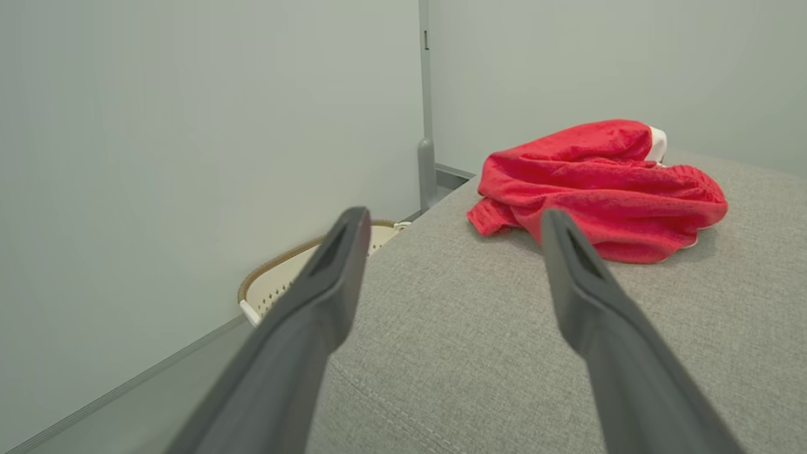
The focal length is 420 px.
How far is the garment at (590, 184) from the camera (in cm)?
33.8
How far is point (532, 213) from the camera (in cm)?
34.1
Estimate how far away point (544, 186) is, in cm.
34.8
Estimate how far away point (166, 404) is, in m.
0.62
